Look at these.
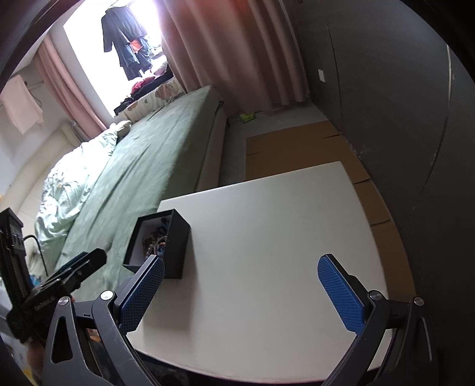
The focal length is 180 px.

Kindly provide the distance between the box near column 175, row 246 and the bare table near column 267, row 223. 16.2 centimetres.
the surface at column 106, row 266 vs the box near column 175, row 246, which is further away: The surface at column 106, row 266.
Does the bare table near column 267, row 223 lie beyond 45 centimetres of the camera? No.
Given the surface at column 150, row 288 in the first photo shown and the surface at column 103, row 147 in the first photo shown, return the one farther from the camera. The surface at column 103, row 147 in the first photo shown.
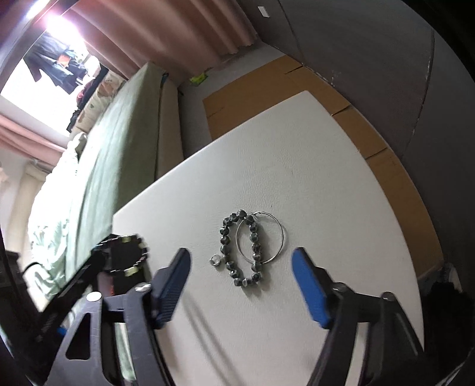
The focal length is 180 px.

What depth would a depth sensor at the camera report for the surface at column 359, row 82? 44.1 centimetres.
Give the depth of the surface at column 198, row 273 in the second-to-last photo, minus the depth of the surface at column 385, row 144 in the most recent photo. -20.5 centimetres.
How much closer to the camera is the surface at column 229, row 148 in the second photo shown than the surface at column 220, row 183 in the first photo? 89.2 centimetres.
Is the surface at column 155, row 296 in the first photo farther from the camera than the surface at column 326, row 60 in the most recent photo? No.
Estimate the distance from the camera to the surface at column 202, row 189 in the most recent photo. 22.7 centimetres.
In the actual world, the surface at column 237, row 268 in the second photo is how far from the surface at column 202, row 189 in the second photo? 10.9 centimetres.
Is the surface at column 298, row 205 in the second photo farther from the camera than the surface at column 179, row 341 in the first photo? No.
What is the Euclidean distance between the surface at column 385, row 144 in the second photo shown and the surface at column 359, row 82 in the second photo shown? 24.7 centimetres.
